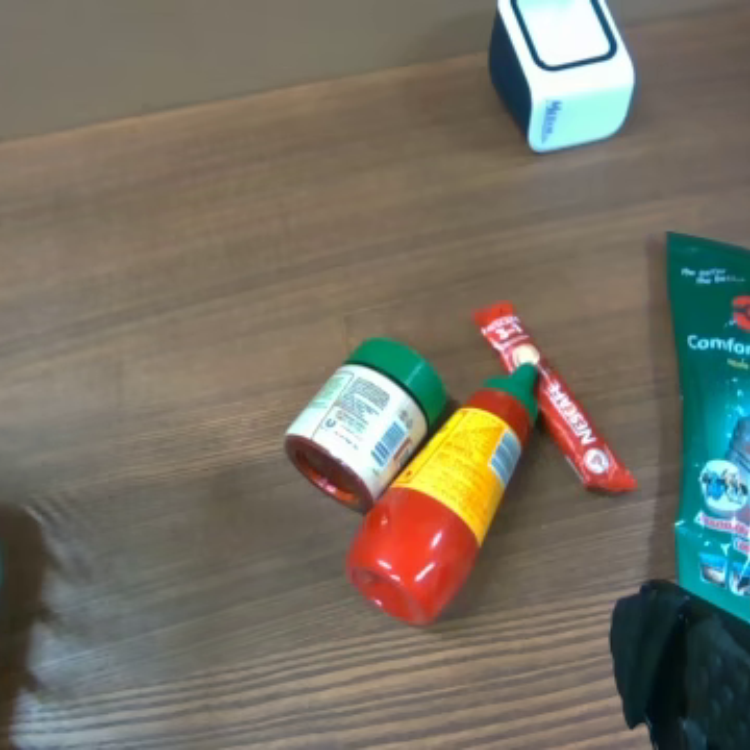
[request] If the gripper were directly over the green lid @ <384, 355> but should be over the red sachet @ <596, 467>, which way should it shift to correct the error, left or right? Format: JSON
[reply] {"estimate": "right"}
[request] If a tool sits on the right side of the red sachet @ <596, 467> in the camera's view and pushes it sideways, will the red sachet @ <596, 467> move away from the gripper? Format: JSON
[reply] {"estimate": "no"}
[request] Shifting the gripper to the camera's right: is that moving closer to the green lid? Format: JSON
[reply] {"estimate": "yes"}
